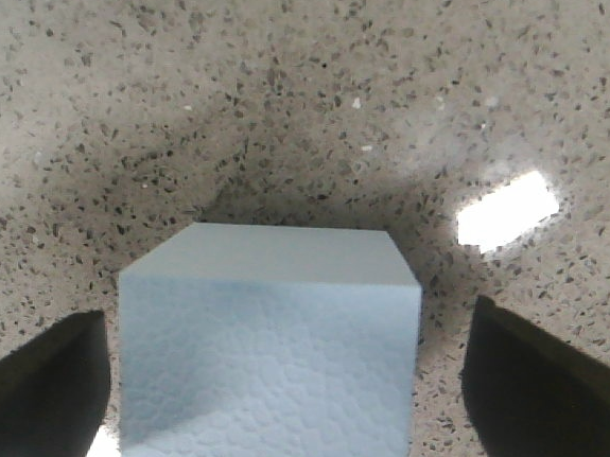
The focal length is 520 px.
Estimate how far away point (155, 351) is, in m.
0.103
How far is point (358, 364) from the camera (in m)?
0.100
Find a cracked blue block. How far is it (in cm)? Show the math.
Position in the image: (269, 336)
Endpoints: (122, 362), (414, 362)
Apparent size = 414 − 122 = 292 px
Actual size ≈ 5.7 cm
Distance = focal length × actual size ÷ apparent size = 520 × 5.7 ÷ 292 = 10.2 cm
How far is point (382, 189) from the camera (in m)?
0.156
